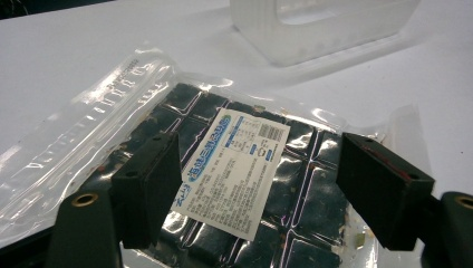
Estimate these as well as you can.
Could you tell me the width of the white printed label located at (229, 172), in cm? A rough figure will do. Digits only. 6
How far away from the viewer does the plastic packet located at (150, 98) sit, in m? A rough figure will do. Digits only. 0.24
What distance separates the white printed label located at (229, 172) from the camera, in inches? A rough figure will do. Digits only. 7
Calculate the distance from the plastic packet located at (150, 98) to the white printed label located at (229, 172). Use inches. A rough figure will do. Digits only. 5
